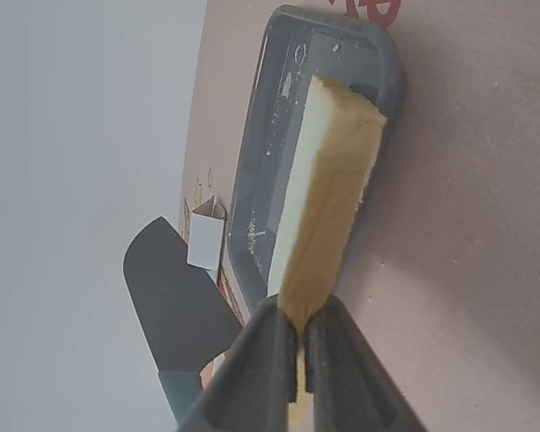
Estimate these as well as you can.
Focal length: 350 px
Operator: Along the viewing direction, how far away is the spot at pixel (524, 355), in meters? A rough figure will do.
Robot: It's roughly 0.07 m from the lens.
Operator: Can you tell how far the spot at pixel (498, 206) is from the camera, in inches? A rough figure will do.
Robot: Maybe 3 in.
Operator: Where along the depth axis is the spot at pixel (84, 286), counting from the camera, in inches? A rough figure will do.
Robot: I'd say 22 in.
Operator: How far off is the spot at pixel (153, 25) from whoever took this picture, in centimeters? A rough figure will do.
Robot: That's 37 cm.
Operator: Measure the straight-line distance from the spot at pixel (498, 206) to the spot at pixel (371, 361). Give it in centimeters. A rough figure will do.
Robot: Somewhere around 5 cm.
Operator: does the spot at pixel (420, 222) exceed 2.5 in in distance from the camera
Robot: Yes.
